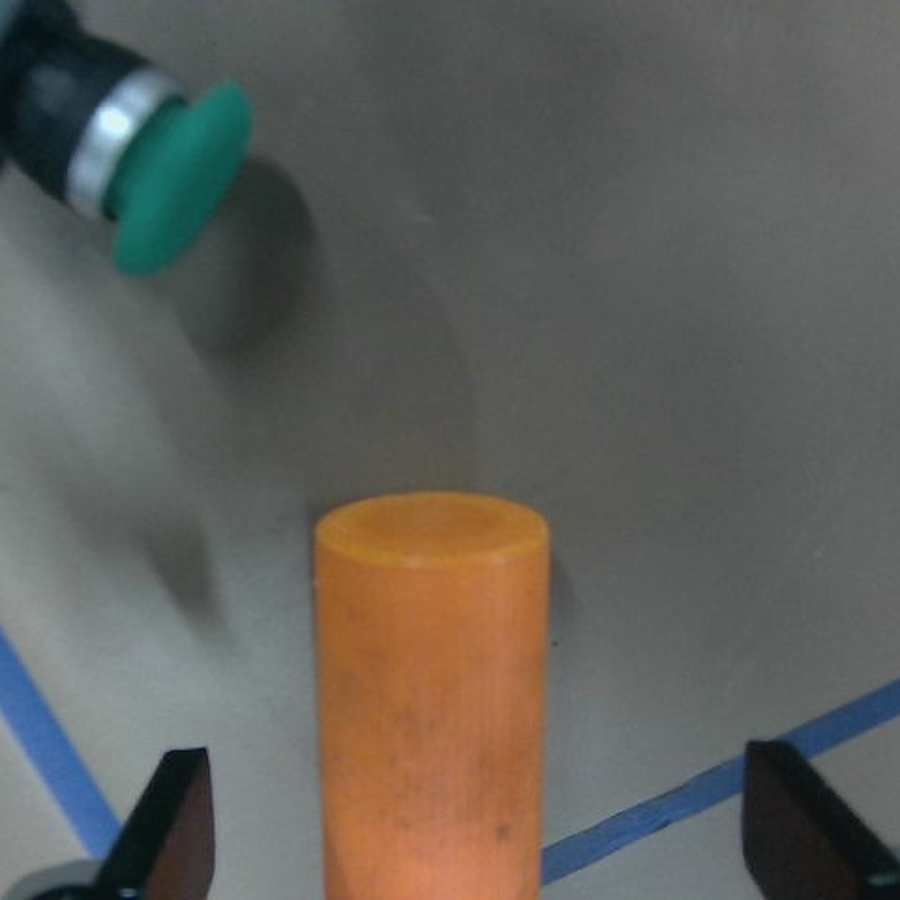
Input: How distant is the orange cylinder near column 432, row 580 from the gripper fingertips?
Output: 3.7 centimeters.
